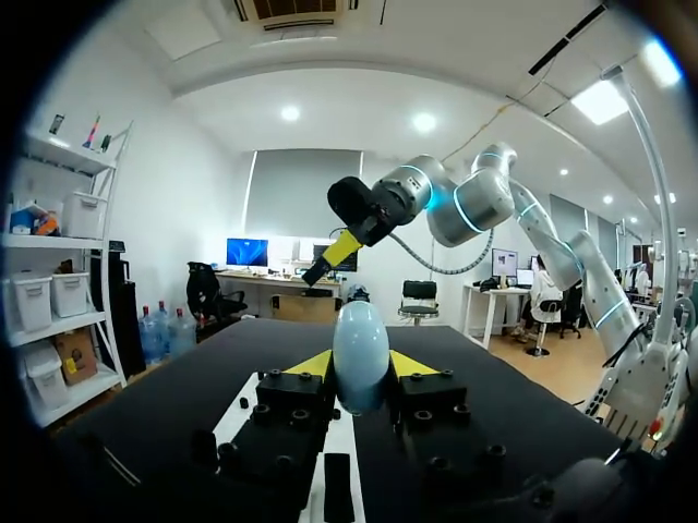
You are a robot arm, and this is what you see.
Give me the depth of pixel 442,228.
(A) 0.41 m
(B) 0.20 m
(A)

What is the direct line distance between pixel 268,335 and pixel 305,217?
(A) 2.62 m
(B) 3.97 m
(A)

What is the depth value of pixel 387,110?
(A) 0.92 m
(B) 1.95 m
(B)

